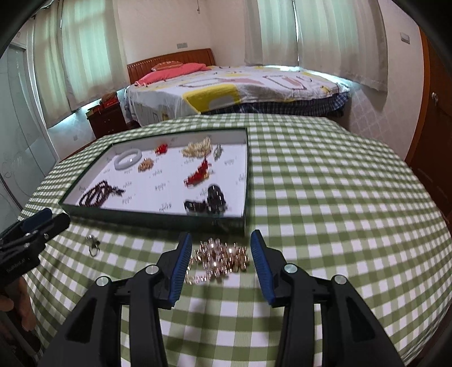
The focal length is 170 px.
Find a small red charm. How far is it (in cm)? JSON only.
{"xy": [201, 174], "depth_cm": 25.4}
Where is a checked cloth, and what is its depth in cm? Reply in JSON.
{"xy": [333, 199], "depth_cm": 20.3}
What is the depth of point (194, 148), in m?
0.31
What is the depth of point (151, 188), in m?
0.26
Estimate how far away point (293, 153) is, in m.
0.29
